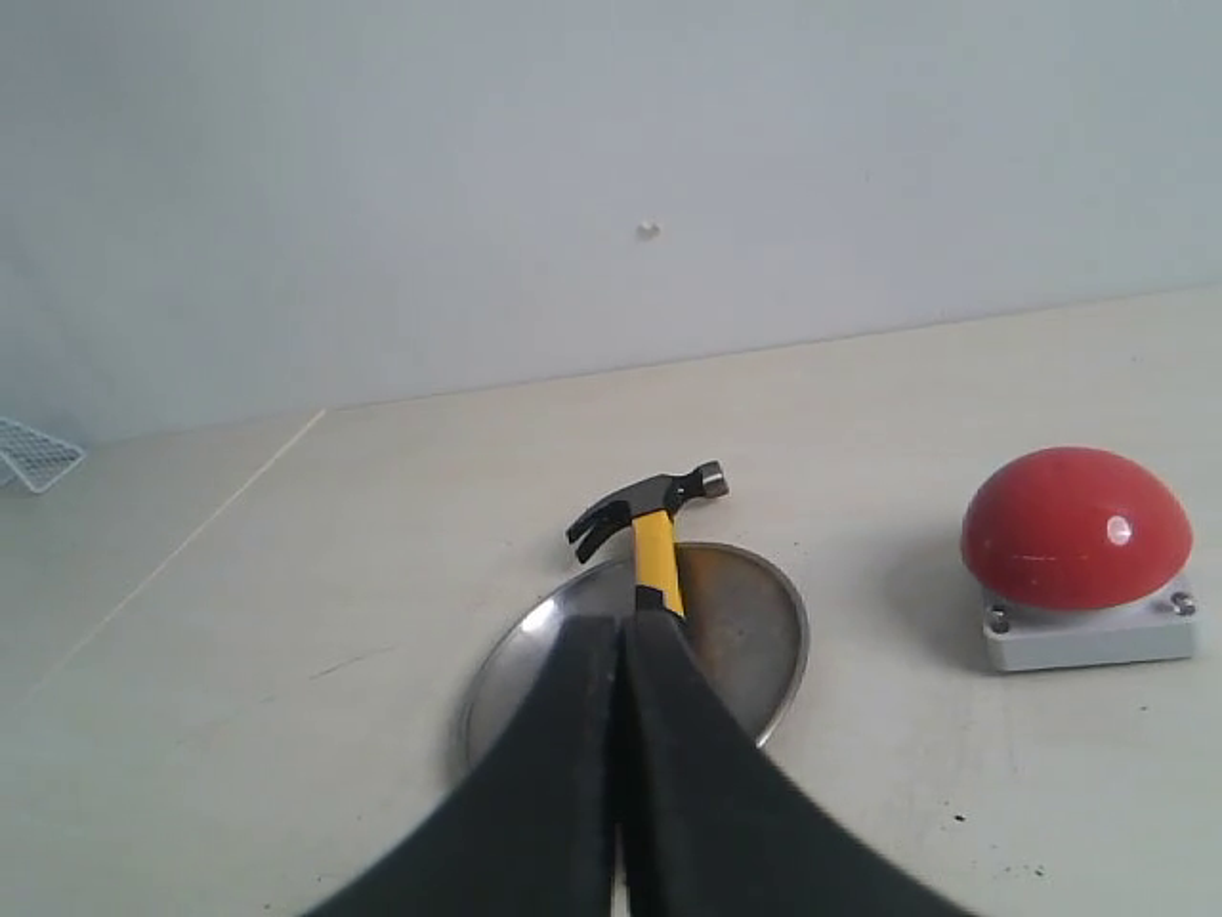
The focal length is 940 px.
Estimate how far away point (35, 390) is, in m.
1.324
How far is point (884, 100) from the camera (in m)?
0.602
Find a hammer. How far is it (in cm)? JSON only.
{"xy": [646, 505], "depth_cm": 60.1}
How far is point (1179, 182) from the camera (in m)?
0.563
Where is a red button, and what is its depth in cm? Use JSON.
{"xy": [1072, 530], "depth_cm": 38.3}
